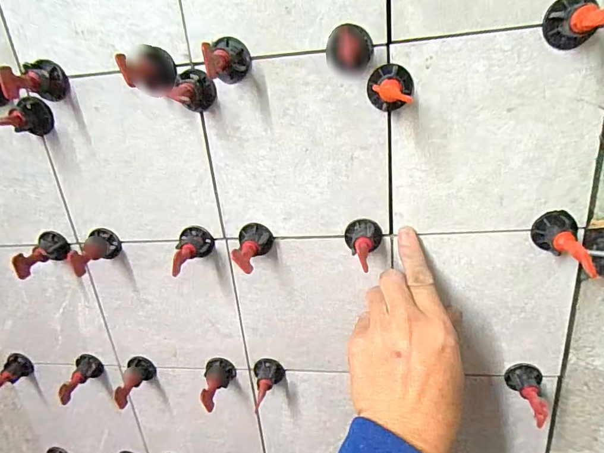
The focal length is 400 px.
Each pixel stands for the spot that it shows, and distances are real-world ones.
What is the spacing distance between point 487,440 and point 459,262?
211 millimetres

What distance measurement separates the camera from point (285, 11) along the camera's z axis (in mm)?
289

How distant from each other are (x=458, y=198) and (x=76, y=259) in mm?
324

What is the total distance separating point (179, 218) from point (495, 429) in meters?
0.377

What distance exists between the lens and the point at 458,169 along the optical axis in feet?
1.028

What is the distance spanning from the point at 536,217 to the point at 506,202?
0.092ft

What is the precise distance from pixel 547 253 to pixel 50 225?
1.469ft

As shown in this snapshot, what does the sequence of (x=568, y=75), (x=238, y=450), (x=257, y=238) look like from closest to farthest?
(x=568, y=75) → (x=257, y=238) → (x=238, y=450)

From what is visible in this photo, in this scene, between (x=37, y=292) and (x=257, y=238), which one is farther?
(x=37, y=292)

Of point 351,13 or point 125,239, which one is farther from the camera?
point 125,239

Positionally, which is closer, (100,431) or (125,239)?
(125,239)

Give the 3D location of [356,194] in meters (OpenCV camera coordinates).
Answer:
(0.046, -0.026, 0.334)

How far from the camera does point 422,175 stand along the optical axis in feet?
1.043

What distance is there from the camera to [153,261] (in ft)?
1.270

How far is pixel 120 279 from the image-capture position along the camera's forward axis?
399 mm

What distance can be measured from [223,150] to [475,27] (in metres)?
0.208

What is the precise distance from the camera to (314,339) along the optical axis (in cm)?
39.9

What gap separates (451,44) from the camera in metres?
0.282

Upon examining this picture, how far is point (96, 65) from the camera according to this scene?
0.322 metres

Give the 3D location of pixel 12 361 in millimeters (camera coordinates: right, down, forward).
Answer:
(-329, 154, 457)

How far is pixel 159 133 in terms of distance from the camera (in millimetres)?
338

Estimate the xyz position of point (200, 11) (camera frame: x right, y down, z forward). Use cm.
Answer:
(-7.5, -15.8, 29.6)

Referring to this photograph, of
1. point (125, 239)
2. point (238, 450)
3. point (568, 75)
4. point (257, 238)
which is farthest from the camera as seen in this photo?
point (238, 450)
